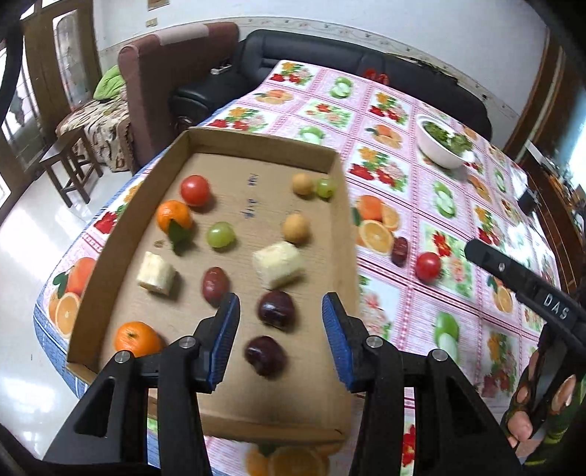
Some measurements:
how much further back is the spot at column 463, row 220 compared to the spot at column 414, row 361
A) 77 cm
B) 42 cm
C) 12 cm
D) 23 cm
D
Which is nearer in depth, the spot at column 407, row 366 or the spot at column 340, row 136?
A) the spot at column 407, row 366
B) the spot at column 340, row 136
A
Which sits closer to the camera, the spot at column 388, row 292 or the spot at column 312, row 405, in this frame?
A) the spot at column 312, row 405
B) the spot at column 388, row 292
A
Please tell me the depth of the spot at column 347, row 93 as seen from the camera.
A) 23 cm
B) 45 cm
B
Next, the distance between the spot at column 340, row 136 and the spot at column 407, row 366.
A) 38 cm
B) 24 cm
A
